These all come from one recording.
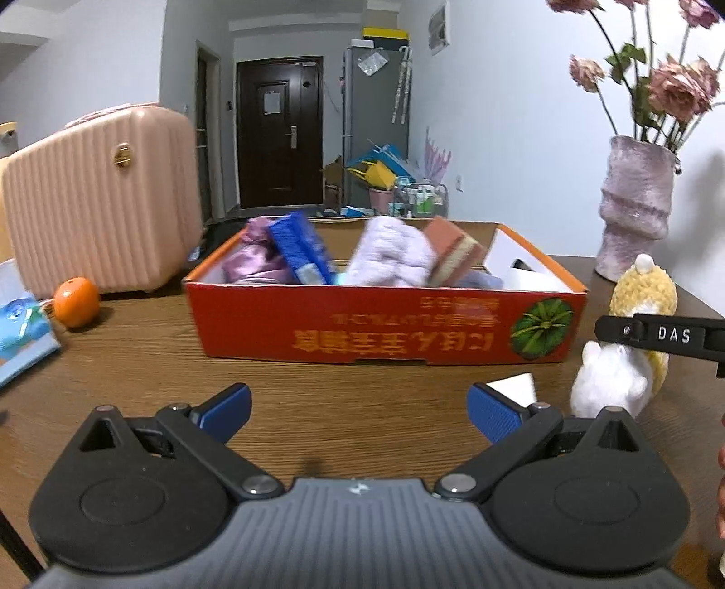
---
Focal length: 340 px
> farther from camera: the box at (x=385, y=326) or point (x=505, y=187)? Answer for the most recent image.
point (x=505, y=187)
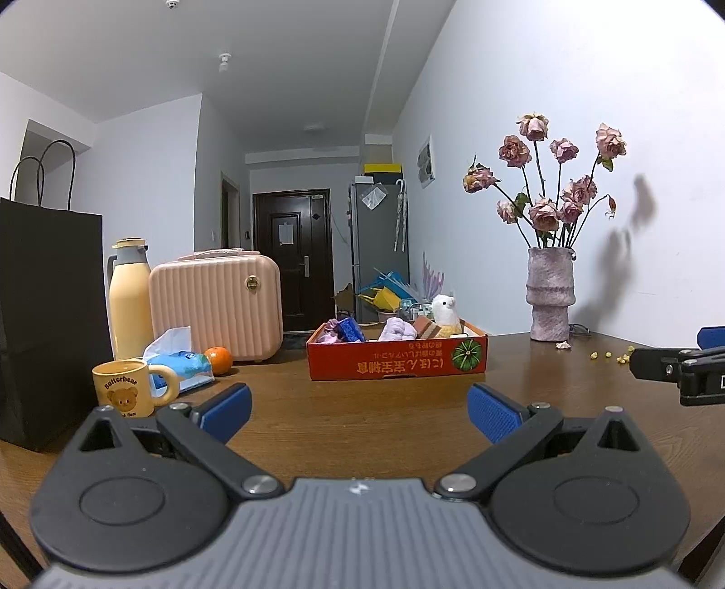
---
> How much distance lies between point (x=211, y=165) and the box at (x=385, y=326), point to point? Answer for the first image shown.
3939 mm
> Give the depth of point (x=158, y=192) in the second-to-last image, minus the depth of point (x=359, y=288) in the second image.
-3032 mm
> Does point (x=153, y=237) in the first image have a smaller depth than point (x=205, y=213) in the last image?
yes
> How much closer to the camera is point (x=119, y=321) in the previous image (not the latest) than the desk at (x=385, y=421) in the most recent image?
110 mm
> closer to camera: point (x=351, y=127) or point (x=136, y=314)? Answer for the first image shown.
point (x=136, y=314)
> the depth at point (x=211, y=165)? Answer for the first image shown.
3408 mm
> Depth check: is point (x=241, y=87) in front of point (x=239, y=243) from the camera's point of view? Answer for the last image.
yes
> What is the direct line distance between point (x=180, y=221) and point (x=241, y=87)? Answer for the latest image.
1406 mm
